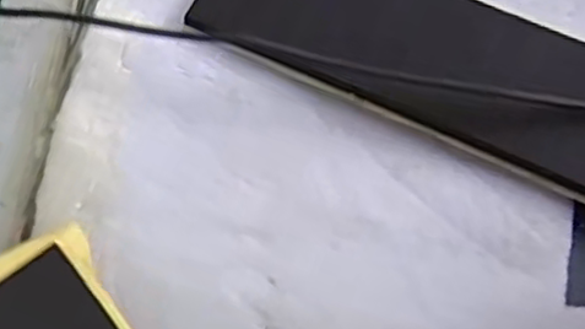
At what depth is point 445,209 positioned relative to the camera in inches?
16.64

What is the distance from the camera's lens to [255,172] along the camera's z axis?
1.347 ft

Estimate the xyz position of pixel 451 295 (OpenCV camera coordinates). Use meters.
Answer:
(0.076, 0.064, 0.401)

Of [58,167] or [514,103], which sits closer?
[58,167]

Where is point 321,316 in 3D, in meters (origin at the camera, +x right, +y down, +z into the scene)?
(0.014, 0.072, 0.385)

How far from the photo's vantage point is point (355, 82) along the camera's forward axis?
17.57 inches

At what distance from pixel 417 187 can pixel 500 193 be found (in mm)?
44

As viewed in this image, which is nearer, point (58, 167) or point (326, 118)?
point (58, 167)

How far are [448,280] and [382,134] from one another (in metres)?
0.08

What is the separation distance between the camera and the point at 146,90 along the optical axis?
411 mm

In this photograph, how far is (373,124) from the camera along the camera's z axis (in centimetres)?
43.8

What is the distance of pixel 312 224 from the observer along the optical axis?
406mm

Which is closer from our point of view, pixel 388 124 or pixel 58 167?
pixel 58 167

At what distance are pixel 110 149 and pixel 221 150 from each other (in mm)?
56

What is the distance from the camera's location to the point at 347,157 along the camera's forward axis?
1.394ft

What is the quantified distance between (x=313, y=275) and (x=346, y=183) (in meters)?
0.05

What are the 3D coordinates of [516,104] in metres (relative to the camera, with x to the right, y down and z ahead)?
(0.115, -0.030, 0.444)

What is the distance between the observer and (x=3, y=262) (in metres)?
0.28

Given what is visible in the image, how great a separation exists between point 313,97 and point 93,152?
120 millimetres

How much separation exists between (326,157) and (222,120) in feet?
0.19

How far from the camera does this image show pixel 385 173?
42.6 cm
